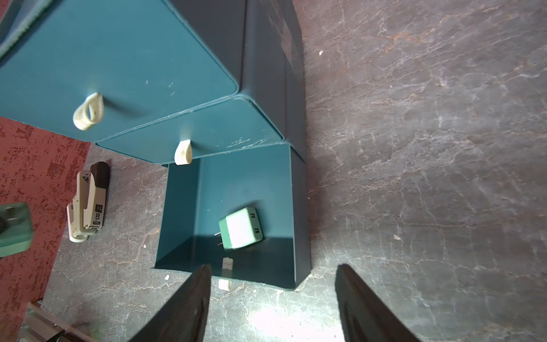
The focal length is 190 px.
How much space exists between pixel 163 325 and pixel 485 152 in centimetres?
26.8

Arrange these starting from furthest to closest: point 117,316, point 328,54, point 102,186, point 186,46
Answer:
point 102,186
point 117,316
point 328,54
point 186,46

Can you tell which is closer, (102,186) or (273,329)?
(273,329)

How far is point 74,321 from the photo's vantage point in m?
0.377

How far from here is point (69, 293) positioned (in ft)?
1.332

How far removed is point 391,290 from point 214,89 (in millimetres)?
223

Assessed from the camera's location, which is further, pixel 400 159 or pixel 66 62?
pixel 400 159

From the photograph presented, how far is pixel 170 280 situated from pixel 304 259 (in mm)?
231

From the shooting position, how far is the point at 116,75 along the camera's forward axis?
104mm

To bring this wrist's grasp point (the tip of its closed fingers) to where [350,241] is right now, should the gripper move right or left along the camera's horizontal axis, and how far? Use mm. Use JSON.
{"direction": "right", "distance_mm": 86}

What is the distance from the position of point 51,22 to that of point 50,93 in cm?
6.4

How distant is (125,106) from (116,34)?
0.208ft

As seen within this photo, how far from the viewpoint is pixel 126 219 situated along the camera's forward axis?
1.275ft

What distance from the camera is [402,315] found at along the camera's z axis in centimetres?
17.4

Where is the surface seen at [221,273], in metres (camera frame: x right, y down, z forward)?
(-0.050, 0.102, 0.199)

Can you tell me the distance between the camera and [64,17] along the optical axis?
2.94 inches

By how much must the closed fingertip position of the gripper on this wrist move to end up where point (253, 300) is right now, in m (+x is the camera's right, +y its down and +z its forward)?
(-0.021, 0.101, 0.140)

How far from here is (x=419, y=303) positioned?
17.1 centimetres

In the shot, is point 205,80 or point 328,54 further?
point 328,54

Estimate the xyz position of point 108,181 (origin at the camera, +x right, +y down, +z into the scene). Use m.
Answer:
(-0.382, 0.030, 0.453)

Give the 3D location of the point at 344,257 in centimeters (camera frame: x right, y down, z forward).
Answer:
(8.0, 8.9, 20.5)

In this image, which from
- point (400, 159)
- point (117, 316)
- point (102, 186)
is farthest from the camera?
point (102, 186)

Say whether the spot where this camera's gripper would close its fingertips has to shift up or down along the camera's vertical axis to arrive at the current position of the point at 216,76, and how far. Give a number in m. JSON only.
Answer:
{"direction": "up", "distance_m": 0.097}

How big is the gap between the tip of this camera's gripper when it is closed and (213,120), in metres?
0.110

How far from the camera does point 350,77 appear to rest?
25.5 centimetres

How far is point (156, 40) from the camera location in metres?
0.084

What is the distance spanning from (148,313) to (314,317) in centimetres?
26.6
